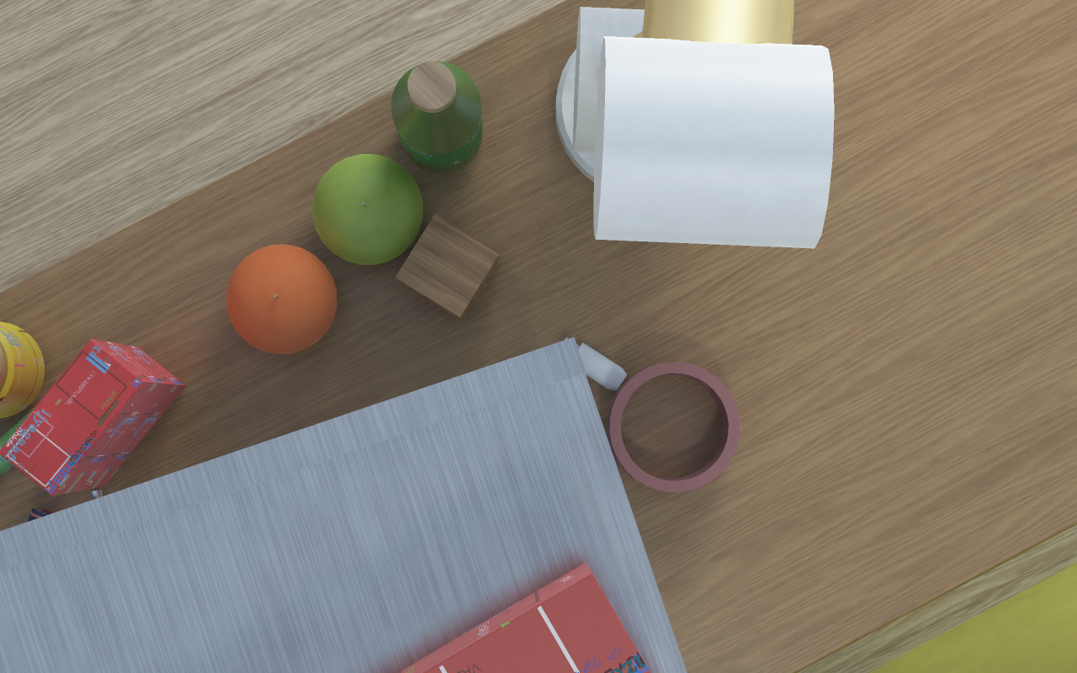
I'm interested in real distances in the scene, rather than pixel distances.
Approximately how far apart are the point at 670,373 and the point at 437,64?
1.009 feet

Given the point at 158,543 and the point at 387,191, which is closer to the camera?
the point at 158,543

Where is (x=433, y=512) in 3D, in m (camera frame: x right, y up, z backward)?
(-0.048, -0.080, -0.989)

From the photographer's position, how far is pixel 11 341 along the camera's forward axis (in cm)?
148.4

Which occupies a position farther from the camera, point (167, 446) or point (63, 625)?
point (167, 446)

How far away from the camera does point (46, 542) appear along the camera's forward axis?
0.985m

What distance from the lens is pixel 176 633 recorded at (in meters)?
0.985

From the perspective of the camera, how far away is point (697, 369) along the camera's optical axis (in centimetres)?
153.5

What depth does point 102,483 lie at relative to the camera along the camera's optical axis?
1551 millimetres

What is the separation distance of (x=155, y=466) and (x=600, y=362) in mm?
330

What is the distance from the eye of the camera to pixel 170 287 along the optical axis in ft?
5.178

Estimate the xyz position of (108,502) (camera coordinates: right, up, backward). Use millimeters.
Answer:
(-195, -75, -986)

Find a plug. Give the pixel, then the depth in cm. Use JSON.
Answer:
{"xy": [601, 368], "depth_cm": 157.1}

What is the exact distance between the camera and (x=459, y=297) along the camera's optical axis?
1528mm

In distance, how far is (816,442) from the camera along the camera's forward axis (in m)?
1.583

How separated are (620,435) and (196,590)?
0.588 m

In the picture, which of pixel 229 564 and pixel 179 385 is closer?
pixel 229 564

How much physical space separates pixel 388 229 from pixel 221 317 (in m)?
0.153
